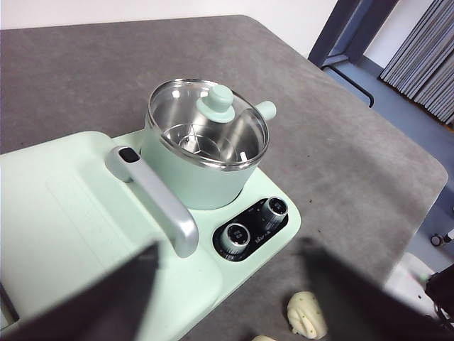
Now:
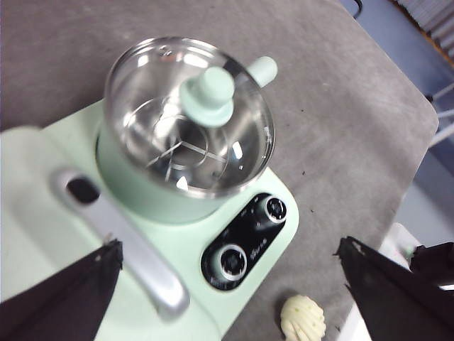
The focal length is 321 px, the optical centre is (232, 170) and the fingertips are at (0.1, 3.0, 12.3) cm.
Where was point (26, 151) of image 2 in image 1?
[92, 142]
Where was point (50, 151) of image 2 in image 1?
[108, 143]
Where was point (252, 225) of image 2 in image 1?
[258, 220]
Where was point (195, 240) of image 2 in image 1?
[209, 221]
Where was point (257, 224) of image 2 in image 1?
[262, 220]
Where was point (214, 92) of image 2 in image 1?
[220, 97]
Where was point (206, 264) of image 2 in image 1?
[217, 240]
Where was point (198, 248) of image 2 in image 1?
[212, 227]
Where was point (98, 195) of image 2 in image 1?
[139, 159]
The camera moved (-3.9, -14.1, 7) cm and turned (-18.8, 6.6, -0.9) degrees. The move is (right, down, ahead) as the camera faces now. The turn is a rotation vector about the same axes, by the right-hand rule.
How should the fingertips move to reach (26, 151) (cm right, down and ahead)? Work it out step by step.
Same point in image 1: (92, 142)
Lens distortion: small
With the camera's turn undone = (92, 142) rotated by (18.8, -6.6, 0.9) degrees = (31, 20)
Shift in y = 20 − 151 = -131 px
Pixels from centre = 20 − 170 = -150 px
Depth = (focal length × move down − pixels from centre × move ahead) / shift = (321 × (-14.1) − (-150) × 7) / (-131) = (-4526.1 − (-1050)) / (-131) = -3476.1 / (-131) = 26.5 cm
Right of the camera ≈ -16.8 cm
Down from the camera ≈ -1.6 cm
From the fingertips = (right, down, depth) − fingertips = (-16.8, -1.6, 26.5) − (0.1, 3.0, 12.3) = (-16.9, -4.6, 14.2) cm
Between the fingers? no
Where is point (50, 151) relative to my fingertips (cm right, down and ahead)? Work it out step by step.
Same point in image 1: (108, 143)
Lens distortion: small
With the camera's turn undone = (108, 143) rotated by (18.8, -6.6, 0.9) degrees = (50, 22)
Shift in y = 22 − 151 = -129 px
Pixels from centre = 22 − 170 = -148 px
Depth = (focal length × move down − pixels from centre × move ahead) / shift = (321 × (-14.1) − (-148) × 7) / (-129) = (-4526.1 − (-1036)) / (-129) = -3490.1 / (-129) = 27.1 cm
Right of the camera ≈ -15.2 cm
Down from the camera ≈ -1.6 cm
From the fingertips = (right, down, depth) − fingertips = (-15.2, -1.6, 27.1) − (0.1, 3.0, 12.3) = (-15.3, -4.6, 14.8) cm
Between the fingers? no
